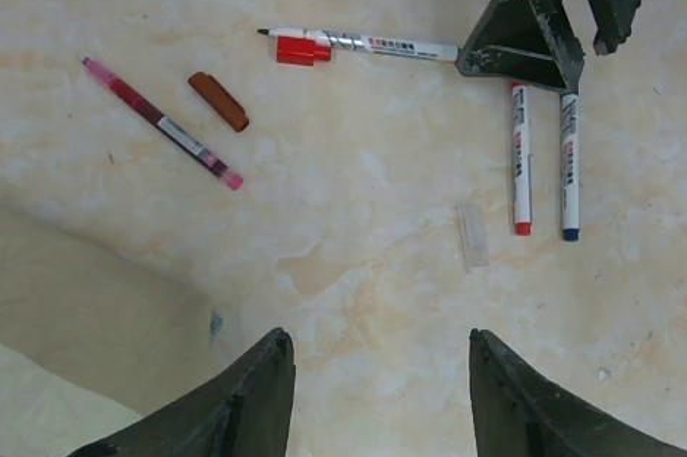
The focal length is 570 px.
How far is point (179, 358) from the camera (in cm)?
29.0
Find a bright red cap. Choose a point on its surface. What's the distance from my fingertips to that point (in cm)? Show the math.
Where the fingertips would meet: pixel (383, 345), depth ≈ 14.9 cm
Bright red cap: pixel (299, 51), depth ≈ 35.3 cm
Ahead = object depth − fingertip depth = 35.3 − 14.9 = 20.4 cm
Right of the fingertips ≈ -5.0 cm
Down from the fingertips ≈ -15.5 cm
Straight-line distance = √(ahead² + right² + down²) = √(20.4² + (-5.0)² + (-15.5)²) = 26.1 cm
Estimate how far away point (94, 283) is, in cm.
29.1
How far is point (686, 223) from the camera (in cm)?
39.8
